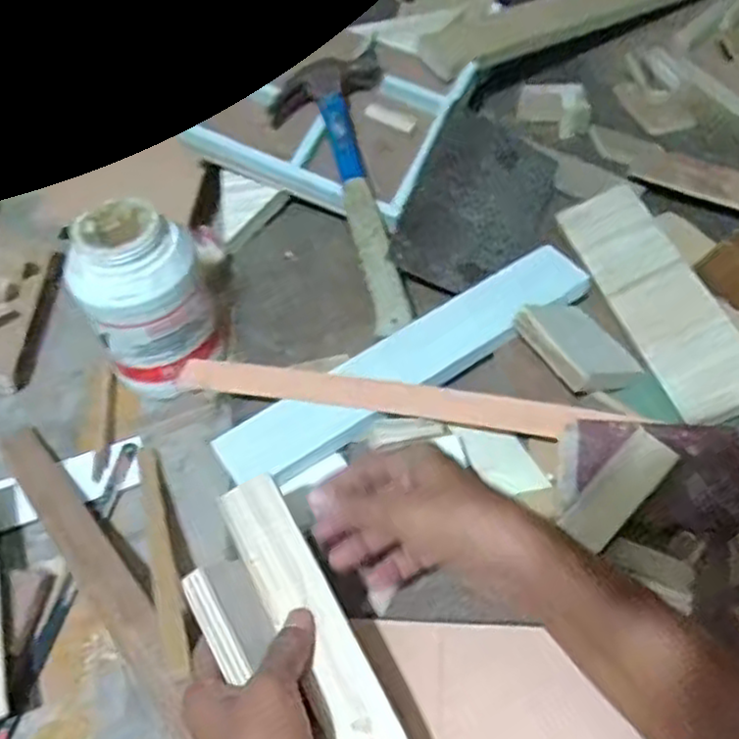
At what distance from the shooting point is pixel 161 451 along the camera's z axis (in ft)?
2.003

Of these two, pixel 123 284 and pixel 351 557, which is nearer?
pixel 351 557

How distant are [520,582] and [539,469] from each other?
184mm

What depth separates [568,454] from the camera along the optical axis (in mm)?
476

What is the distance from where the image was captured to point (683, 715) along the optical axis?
302mm

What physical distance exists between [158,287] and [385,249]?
0.185m

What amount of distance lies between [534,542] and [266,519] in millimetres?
148

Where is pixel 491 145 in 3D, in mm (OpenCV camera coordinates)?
(115, -211, 692)

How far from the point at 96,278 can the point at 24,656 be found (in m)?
0.265

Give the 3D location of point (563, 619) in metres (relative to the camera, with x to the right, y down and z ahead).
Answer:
(0.086, 0.111, 0.325)

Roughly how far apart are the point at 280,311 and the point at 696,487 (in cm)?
35.1

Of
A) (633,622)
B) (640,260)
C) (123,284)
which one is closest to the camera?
(633,622)

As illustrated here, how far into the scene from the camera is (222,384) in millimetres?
535

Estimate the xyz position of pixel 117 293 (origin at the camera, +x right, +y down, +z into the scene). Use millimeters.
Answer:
(-185, -56, 539)

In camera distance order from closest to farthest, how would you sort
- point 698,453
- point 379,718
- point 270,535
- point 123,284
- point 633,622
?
point 633,622
point 379,718
point 270,535
point 698,453
point 123,284

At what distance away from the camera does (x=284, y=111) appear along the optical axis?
685 mm

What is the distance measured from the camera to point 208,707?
33.1 centimetres

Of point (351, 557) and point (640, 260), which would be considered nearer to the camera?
point (351, 557)

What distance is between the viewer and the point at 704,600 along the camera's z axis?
0.430 metres

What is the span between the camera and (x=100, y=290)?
1.768 ft

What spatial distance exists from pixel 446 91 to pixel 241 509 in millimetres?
476

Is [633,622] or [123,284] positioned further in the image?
[123,284]

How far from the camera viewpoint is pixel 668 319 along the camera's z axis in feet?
1.842
